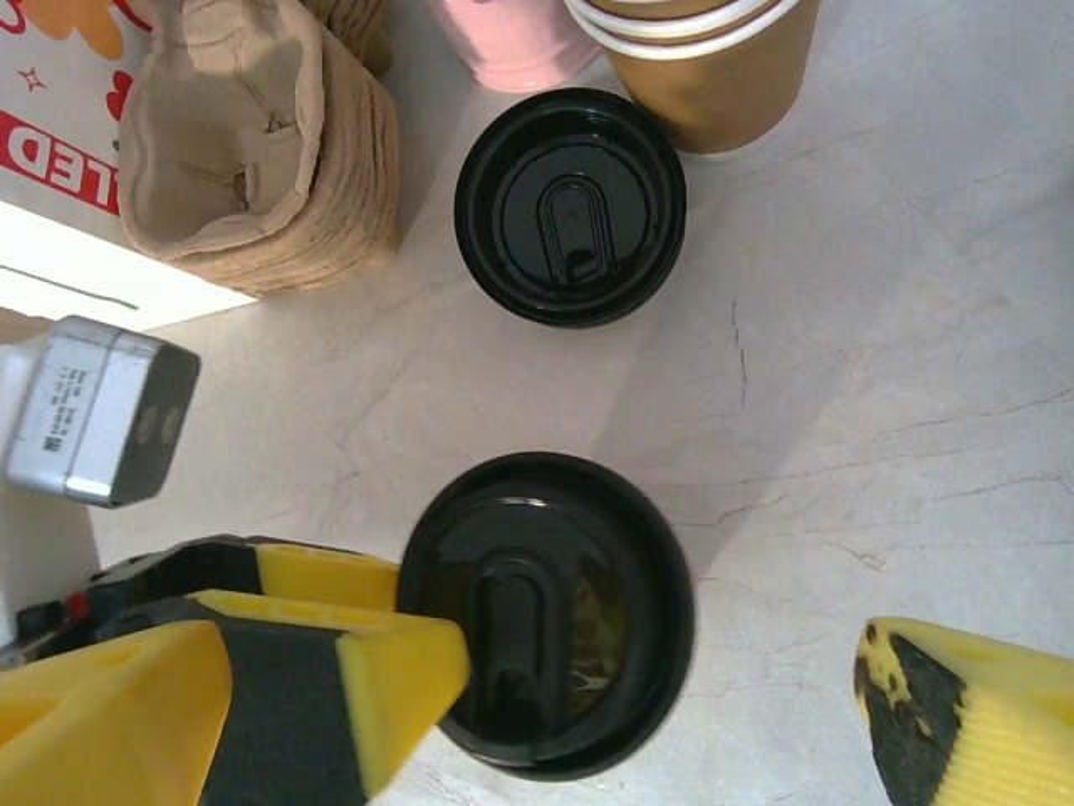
- dist the loose black lid at pixel [571, 205] to the cardboard cup holder at pixel [254, 151]: 15.5 cm
- the loose black lid depth: 26.9 cm
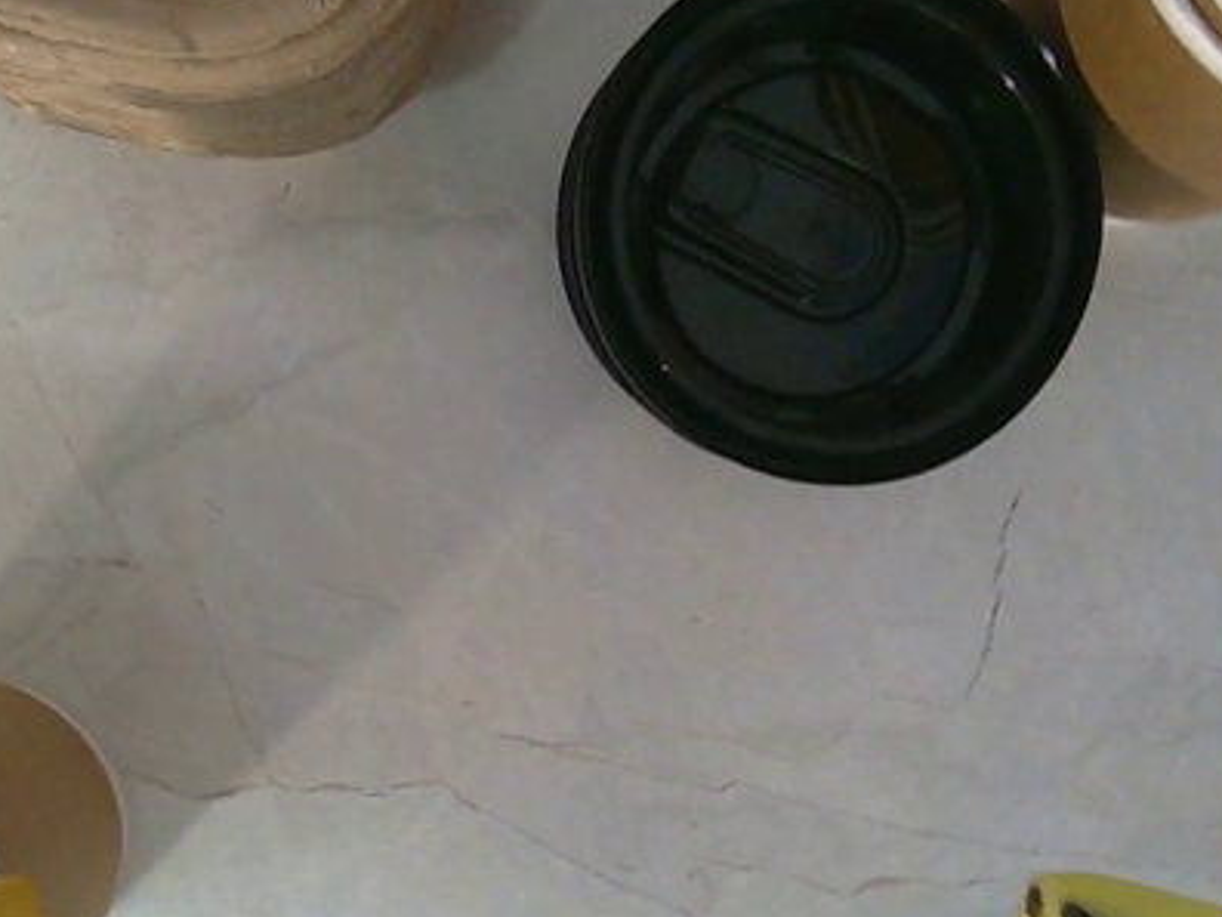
- the black lids depth: 22.5 cm
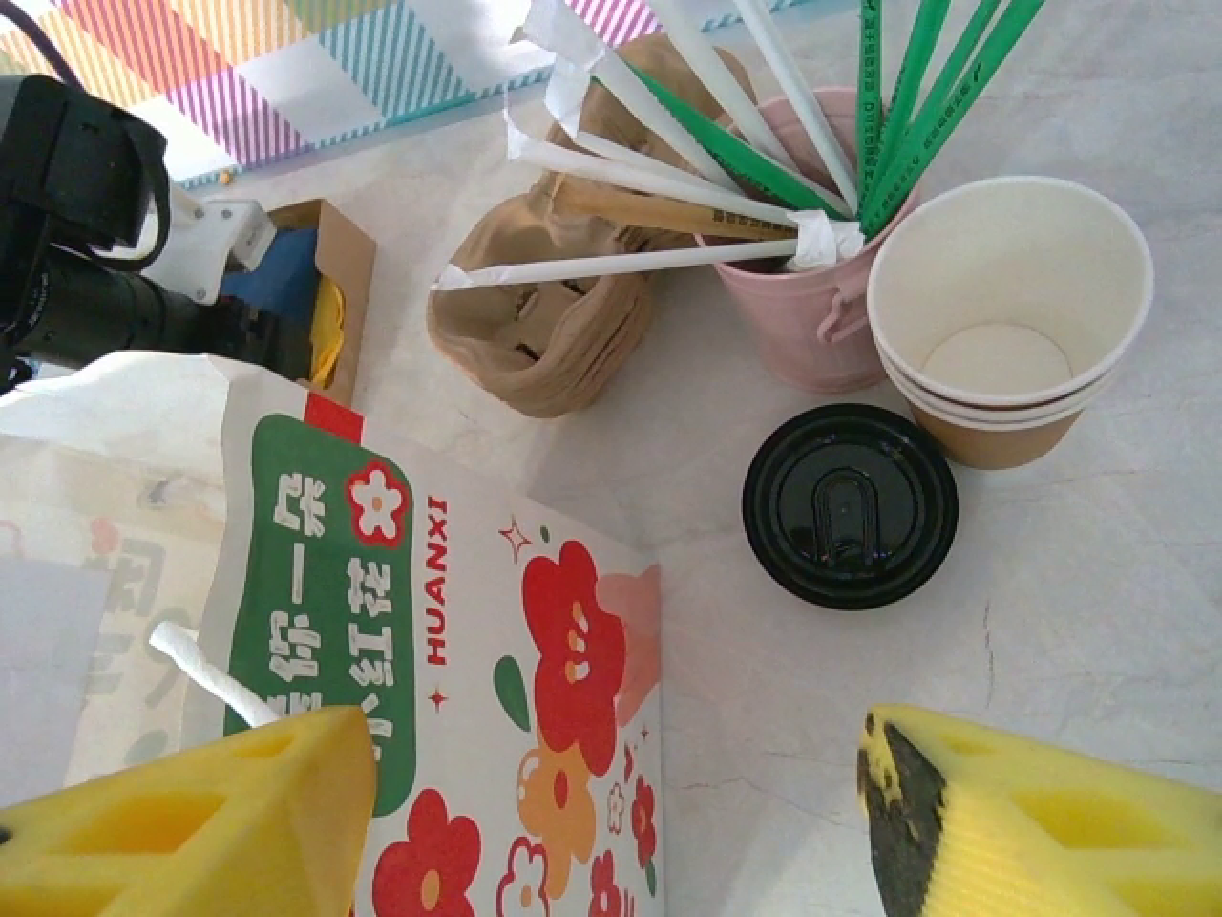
- the white paper bag depth: 23.1 cm
